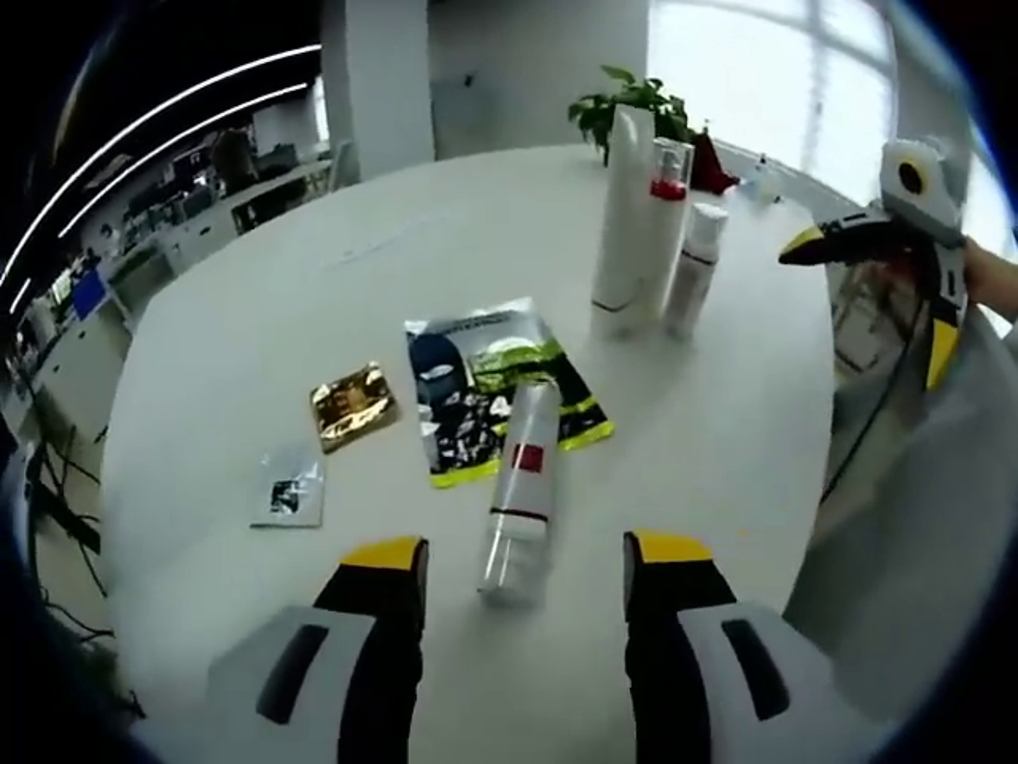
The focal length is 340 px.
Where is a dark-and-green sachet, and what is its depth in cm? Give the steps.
Location: (477, 382)
Edges: (419, 406), (577, 373)
Apparent size = √((577 - 419)² + (406 - 373)²) = 161 px
Real size ≈ 11.8 cm
Distance from the camera = focal length × real size / apparent size = 340 × 11.8 / 161 = 24.9 cm
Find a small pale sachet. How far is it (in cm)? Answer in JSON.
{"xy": [290, 486], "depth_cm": 18.3}
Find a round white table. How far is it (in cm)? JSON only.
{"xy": [239, 287], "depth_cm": 39.7}
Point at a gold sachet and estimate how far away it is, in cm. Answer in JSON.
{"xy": [353, 406], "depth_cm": 23.1}
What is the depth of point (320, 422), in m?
0.220
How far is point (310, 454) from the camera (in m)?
0.202
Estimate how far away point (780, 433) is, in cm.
20.6
